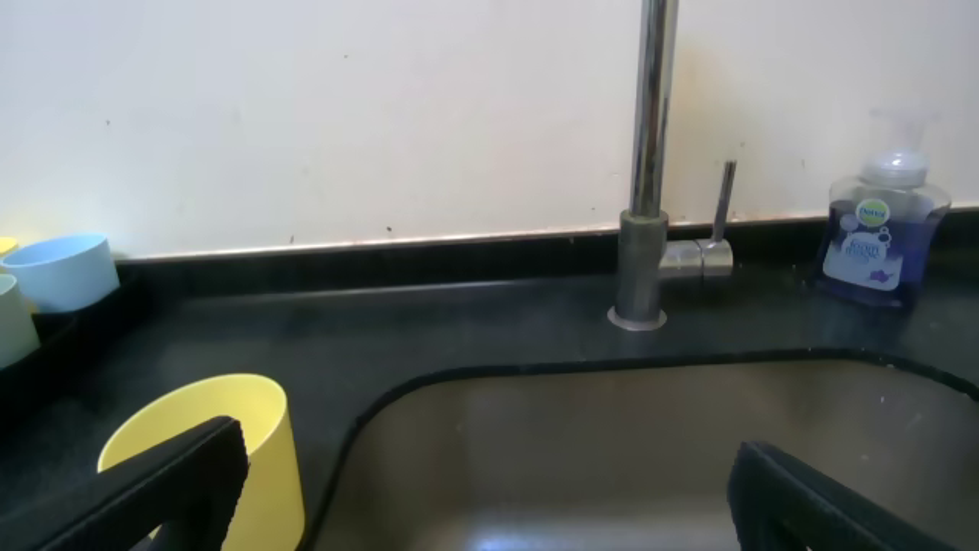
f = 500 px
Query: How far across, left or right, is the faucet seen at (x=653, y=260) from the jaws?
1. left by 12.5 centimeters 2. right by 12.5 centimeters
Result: 2
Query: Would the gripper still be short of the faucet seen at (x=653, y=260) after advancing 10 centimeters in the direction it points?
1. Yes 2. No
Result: 1
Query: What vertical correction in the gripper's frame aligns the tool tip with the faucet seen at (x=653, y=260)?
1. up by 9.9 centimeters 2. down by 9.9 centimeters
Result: 2
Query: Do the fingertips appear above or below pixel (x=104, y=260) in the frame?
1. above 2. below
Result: 2
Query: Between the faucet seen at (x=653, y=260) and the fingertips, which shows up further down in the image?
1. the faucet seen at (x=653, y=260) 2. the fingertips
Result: 2
